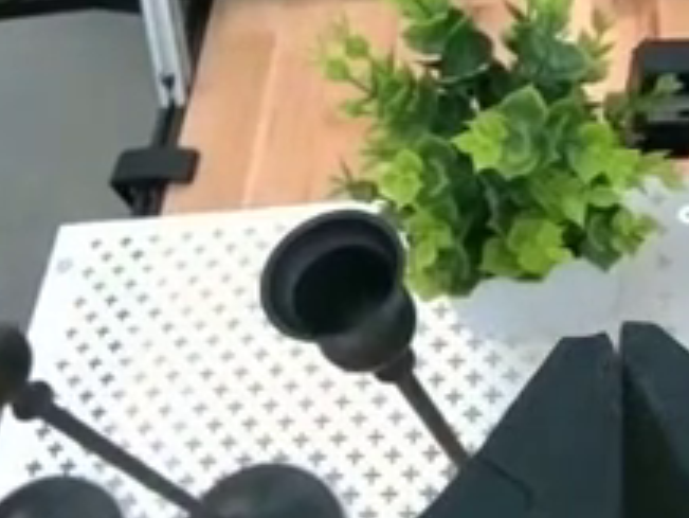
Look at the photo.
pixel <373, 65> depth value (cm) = 35
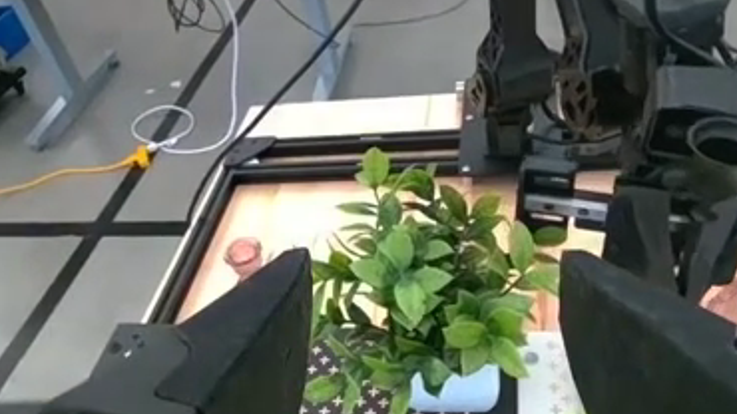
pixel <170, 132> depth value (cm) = 262
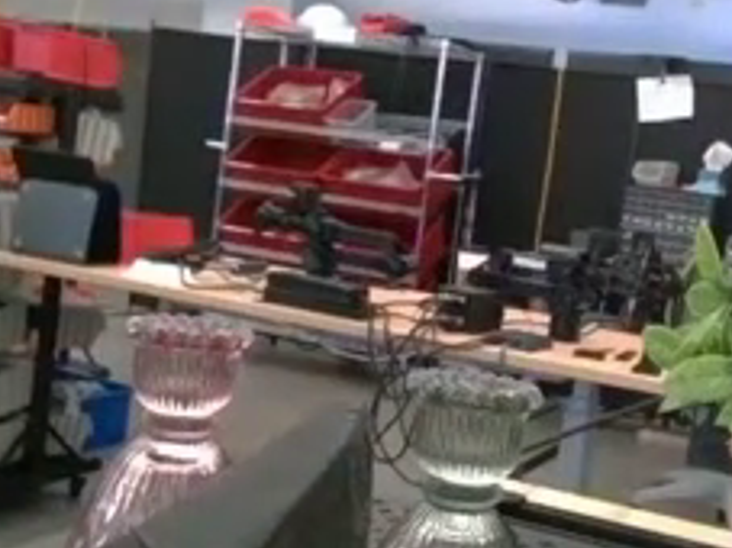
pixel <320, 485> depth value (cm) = 9
